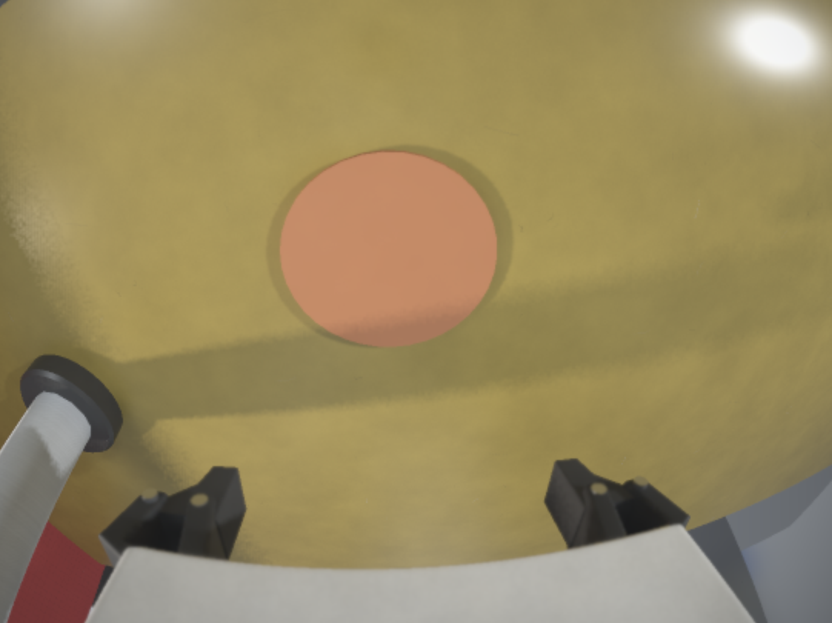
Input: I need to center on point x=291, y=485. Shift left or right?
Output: Left
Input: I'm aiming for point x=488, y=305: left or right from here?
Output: Right
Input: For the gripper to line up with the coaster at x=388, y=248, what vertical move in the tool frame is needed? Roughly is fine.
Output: 6 cm up
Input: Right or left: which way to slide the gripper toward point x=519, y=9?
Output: Right
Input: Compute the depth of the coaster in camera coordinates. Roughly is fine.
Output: 19 cm
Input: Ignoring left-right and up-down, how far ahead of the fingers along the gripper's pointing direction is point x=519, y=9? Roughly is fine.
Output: 6 cm
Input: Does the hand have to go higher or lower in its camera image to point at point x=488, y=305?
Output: Up
